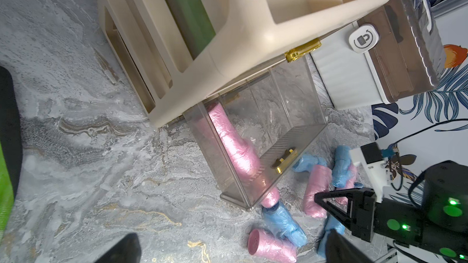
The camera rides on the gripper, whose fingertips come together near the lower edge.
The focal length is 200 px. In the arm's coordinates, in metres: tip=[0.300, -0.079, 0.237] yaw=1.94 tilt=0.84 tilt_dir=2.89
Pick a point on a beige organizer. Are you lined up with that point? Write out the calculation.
Beige organizer: at (268, 28)
Going straight down, the gripper lands at: (148, 196)
Offset right in the picture ~ -0.001 m
Offset up in the picture ~ 0.092 m
Picture right, in the arm's axes = (cos(yaw), sin(yaw)) = (cos(1.94), sin(1.94)) = (-0.361, 0.933)
Picture up, in the arm's axes = (-sin(yaw), cos(yaw)) = (-0.933, -0.361)
Move = offset right * picture right + offset up * picture up = -0.001 * (-0.361, 0.933) + 0.092 * (-0.933, -0.361) = (-0.085, -0.034) m
Target = tip + move = (0.300, -0.079) + (-0.085, -0.034) = (0.215, -0.113) m
Distance to move = sqrt((-0.085)**2 + (-0.034)**2) = 0.092 m
Lined up (within 0.02 m)? 0.092 >= 0.02, so no
